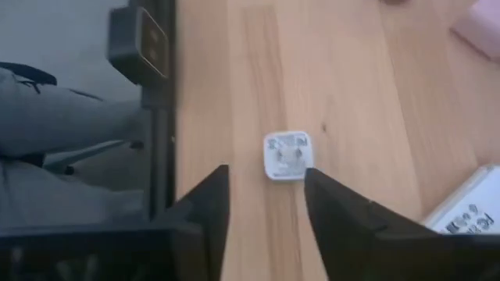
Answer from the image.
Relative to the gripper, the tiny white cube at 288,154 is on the right.
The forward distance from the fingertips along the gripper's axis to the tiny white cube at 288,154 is 5.7 centimeters.
